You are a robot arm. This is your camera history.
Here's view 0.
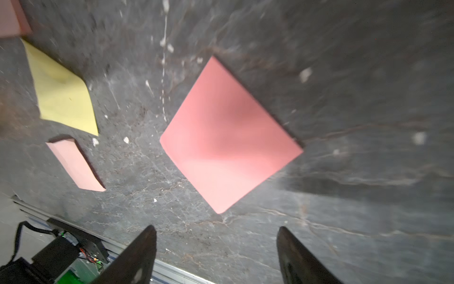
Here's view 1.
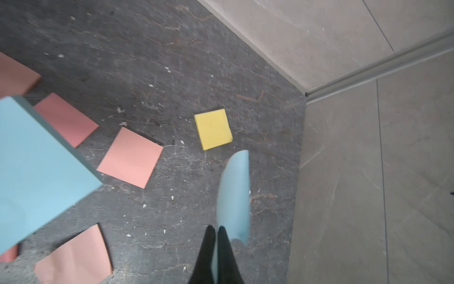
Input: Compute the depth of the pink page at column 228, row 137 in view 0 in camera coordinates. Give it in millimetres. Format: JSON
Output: {"result_mm": 114}
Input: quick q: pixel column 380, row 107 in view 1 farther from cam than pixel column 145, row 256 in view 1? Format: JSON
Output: {"result": true}
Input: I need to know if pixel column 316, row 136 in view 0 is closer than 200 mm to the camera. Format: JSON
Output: {"result": true}
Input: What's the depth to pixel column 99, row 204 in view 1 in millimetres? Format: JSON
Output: {"result_mm": 257}
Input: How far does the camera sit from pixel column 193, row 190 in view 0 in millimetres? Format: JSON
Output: {"result_mm": 153}
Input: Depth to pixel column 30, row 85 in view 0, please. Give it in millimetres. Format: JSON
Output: {"result_mm": 181}
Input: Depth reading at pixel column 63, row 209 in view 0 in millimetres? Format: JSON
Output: {"result_mm": 331}
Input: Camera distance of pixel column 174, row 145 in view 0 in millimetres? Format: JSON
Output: {"result_mm": 137}
